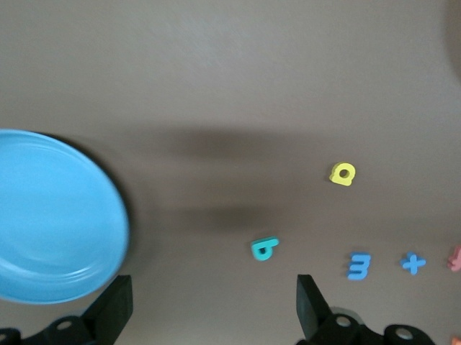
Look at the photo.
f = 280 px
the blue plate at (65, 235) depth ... 12.3 inches
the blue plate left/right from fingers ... 7.1 inches left
